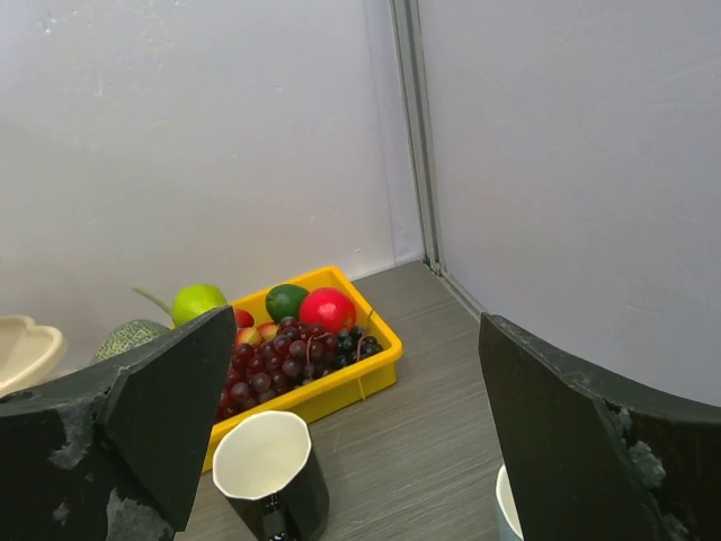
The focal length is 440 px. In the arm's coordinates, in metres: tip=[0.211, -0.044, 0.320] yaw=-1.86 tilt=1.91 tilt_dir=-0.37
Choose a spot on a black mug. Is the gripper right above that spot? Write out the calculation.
Black mug: at (266, 468)
Where the gripper would land: below the picture
Offset right in the picture ≈ -0.125 m
Offset up in the picture ≈ 0.115 m
Picture right, in the arm's axes = (cos(yaw), sin(yaw)) = (cos(-1.86), sin(-1.86)) = (-0.285, -0.958)
Picture up, in the arm's axes = (-sin(yaw), cos(yaw)) = (0.958, -0.285)
Move = offset right · picture right + offset up · picture up = -0.125 · (-0.285, -0.958) + 0.115 · (0.958, -0.285) = (0.146, 0.087) m
Goal = tip + move = (0.211, -0.044) + (0.146, 0.087) = (0.357, 0.043) m
Distance to move = √(0.146² + 0.087²) = 0.170 m
Lined up (within 0.02 m)? 0.170 ≥ 0.02, so no
